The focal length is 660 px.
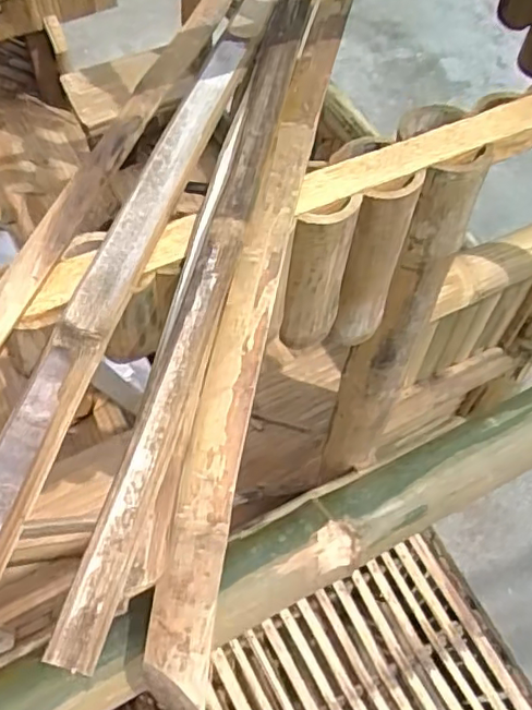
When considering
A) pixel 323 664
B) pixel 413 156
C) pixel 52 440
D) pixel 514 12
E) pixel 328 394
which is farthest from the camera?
pixel 328 394

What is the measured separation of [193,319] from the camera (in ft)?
1.733

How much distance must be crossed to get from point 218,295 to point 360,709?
3.514 ft

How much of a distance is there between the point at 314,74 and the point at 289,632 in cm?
107.8

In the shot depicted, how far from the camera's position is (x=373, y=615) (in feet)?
4.641

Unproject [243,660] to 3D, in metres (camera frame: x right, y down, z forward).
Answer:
(-0.045, 0.606, 1.342)

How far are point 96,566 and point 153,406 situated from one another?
0.119 metres

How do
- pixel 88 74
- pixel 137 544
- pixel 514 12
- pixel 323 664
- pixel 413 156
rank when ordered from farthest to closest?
pixel 88 74 > pixel 323 664 > pixel 514 12 > pixel 413 156 > pixel 137 544

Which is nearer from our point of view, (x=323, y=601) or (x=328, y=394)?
(x=323, y=601)

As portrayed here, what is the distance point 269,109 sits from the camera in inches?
26.23

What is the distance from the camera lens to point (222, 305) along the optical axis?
21.36 inches

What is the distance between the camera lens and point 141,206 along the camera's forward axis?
24.67 inches

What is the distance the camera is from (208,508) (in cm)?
47.1

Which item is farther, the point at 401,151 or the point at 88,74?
the point at 88,74

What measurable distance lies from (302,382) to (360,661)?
2.817 feet

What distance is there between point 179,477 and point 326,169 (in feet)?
1.175

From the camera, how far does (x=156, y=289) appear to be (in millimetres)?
607

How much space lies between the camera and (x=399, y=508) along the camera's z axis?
0.529m

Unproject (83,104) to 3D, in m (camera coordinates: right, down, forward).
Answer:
(-0.633, -0.869, 2.254)

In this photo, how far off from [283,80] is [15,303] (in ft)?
1.218

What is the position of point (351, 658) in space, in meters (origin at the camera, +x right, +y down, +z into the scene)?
(0.168, 0.598, 1.341)

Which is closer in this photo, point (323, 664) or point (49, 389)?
point (49, 389)

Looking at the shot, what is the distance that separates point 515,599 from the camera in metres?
2.394
